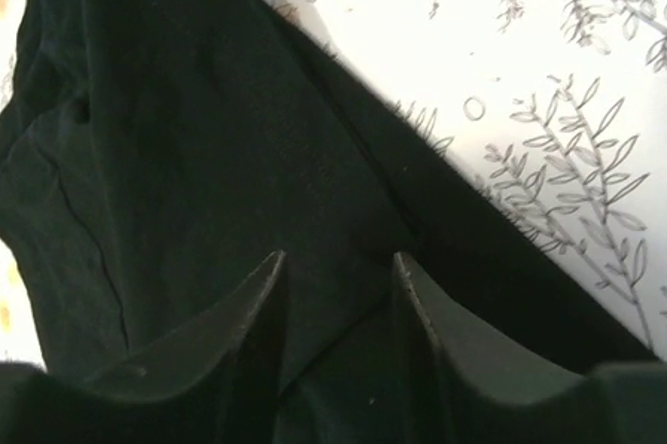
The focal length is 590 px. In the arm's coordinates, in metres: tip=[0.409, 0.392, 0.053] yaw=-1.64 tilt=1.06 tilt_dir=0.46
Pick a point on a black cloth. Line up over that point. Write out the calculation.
Black cloth: pixel (180, 139)
Where the gripper would land: (398, 255)
Gap right in the image: about -0.081 m
Gap up in the image: about 0.037 m
Image right, in the arm's axes = (cos(yaw), sin(yaw)) = (cos(-1.64), sin(-1.64)) = (-0.069, -0.998)
Image up, in the arm's axes = (-sin(yaw), cos(yaw)) = (0.998, -0.069)
Move = gap right * image right + gap up * image up = -0.081 * (-0.069, -0.998) + 0.037 * (0.998, -0.069) = (0.043, 0.078) m
New position = tip + move = (0.409, 0.392) + (0.043, 0.078) = (0.452, 0.470) m
Distance to move = sqrt(0.043^2 + 0.078^2) = 0.089 m
Lined up before moving (within 0.02 m)? 0.089 >= 0.02, so no
